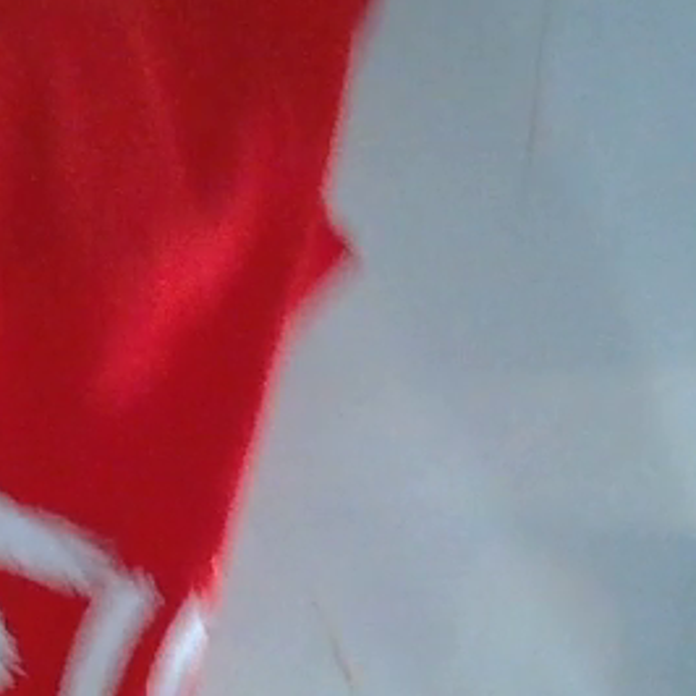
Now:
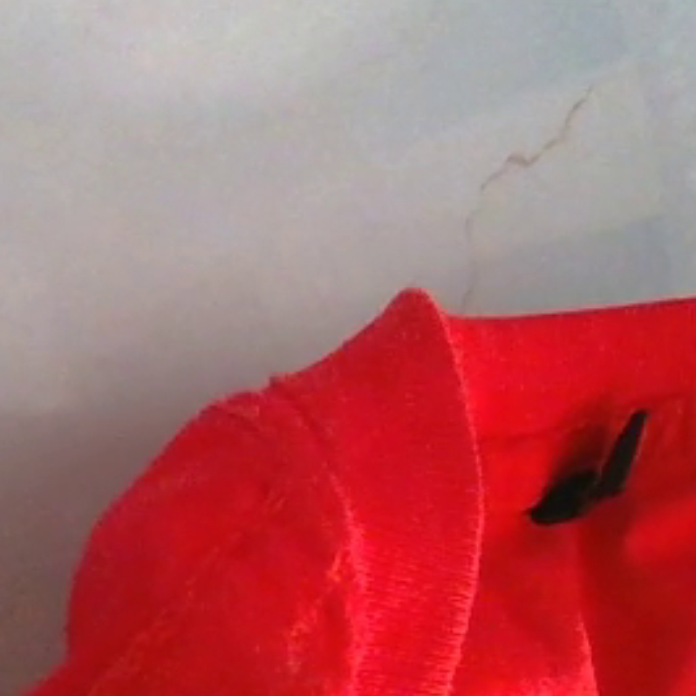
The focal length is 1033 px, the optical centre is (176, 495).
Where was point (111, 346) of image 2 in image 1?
out of view
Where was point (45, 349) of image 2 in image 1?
out of view
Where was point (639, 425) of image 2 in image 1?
out of view
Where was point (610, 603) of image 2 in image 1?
out of view
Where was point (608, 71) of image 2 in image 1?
out of view
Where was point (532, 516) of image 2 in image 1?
out of view
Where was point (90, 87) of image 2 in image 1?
out of view
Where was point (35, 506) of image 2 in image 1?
out of view
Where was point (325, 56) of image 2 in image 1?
out of view
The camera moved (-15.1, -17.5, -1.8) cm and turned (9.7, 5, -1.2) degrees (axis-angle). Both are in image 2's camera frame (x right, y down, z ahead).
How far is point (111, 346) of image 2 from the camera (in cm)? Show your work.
Same point in image 1: out of view, so can't triangulate
Depth ≈ 14.4 cm
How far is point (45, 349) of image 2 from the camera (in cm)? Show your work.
Same point in image 1: out of view, so can't triangulate
Depth ≈ 13.6 cm
